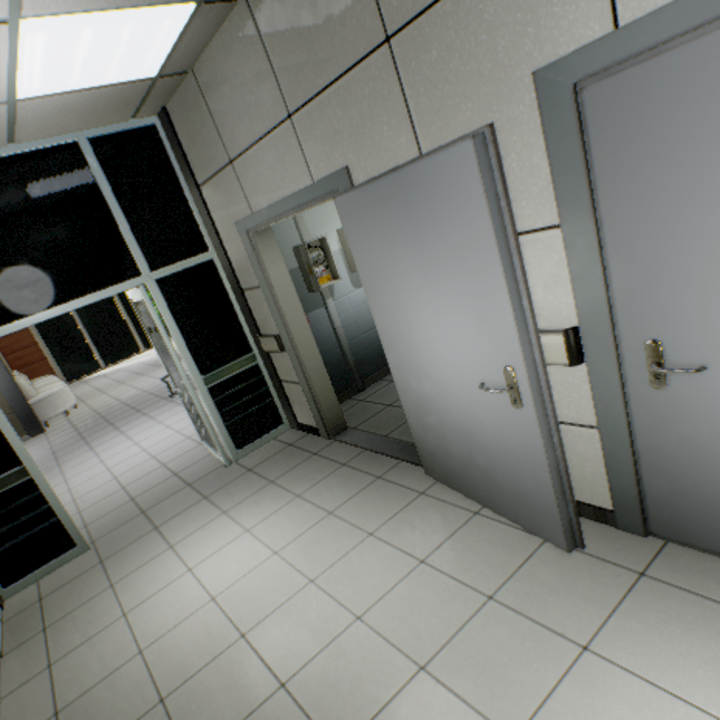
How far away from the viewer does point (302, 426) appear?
529cm

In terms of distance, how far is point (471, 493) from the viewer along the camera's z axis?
10.3 feet

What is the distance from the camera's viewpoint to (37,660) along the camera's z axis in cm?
309

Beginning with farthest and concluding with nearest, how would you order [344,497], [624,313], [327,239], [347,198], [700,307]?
[327,239]
[344,497]
[347,198]
[624,313]
[700,307]

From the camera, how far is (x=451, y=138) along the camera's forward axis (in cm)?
243

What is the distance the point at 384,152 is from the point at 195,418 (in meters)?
3.88

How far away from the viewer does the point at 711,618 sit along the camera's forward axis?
1.97 meters

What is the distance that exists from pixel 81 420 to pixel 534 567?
9.84 m

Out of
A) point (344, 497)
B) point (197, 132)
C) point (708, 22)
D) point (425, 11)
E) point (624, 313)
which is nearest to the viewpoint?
point (708, 22)

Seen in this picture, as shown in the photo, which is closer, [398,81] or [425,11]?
[425,11]

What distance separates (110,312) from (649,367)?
680 inches

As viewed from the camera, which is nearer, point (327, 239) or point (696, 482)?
point (696, 482)

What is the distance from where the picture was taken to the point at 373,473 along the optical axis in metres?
3.99

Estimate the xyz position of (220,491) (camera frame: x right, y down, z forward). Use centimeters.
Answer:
(-133, 127, 461)

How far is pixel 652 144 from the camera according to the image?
1797 mm

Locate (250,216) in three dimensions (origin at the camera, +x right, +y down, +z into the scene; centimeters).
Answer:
(-91, -116, 415)

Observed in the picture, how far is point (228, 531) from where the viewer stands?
12.7 feet

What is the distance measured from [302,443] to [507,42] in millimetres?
3828

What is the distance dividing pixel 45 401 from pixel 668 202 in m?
11.6

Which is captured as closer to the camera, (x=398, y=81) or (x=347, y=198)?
(x=398, y=81)

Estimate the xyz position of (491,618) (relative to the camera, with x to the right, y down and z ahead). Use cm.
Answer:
(63, 125, 230)

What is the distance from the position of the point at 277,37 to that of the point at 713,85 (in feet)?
7.72

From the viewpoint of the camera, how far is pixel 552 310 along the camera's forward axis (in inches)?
93.9
